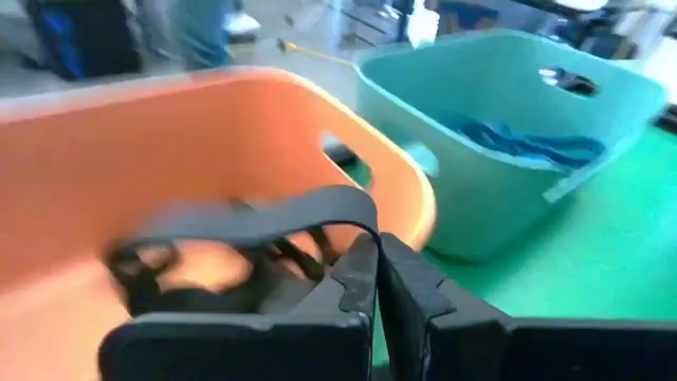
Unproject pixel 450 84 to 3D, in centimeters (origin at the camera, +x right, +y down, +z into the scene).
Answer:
(12.5, -12.7, 39.3)

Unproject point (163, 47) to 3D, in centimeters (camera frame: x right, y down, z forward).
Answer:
(-148.4, -122.5, 283.2)

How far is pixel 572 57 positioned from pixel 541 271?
24.6cm

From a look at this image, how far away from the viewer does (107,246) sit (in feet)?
0.816

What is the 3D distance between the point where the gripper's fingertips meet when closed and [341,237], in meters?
0.148

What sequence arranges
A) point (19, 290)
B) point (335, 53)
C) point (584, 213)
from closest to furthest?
point (19, 290) → point (584, 213) → point (335, 53)

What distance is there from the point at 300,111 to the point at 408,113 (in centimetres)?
7.8

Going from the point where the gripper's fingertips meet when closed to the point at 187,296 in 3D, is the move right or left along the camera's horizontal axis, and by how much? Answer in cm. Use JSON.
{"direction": "left", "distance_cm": 11.0}

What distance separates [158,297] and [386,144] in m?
0.179

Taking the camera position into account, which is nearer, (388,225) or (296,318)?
(296,318)

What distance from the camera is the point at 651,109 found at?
0.312 metres

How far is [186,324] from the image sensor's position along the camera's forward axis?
1.38 inches

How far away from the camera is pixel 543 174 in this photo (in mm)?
202

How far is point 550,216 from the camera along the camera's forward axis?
341 mm

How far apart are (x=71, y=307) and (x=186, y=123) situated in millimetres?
142

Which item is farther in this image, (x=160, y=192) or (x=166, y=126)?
(x=160, y=192)

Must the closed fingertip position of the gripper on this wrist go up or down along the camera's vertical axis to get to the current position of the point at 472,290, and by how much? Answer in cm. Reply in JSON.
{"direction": "down", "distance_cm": 5.6}

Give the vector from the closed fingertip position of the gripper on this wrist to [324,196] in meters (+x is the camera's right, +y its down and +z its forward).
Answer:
(-0.017, -0.018, 0.020)

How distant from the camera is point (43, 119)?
0.630 ft

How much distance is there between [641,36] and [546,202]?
6.387 ft

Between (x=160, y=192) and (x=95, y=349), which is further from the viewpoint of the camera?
(x=160, y=192)

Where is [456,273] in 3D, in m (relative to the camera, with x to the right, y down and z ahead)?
(0.094, 0.065, 0.279)

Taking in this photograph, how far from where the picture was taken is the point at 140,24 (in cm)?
267.2

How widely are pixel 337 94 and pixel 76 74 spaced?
1.788 metres

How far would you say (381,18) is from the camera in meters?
3.336

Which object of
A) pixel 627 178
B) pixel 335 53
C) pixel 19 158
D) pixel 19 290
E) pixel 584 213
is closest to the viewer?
pixel 19 158

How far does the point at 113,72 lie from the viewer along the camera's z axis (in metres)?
2.438
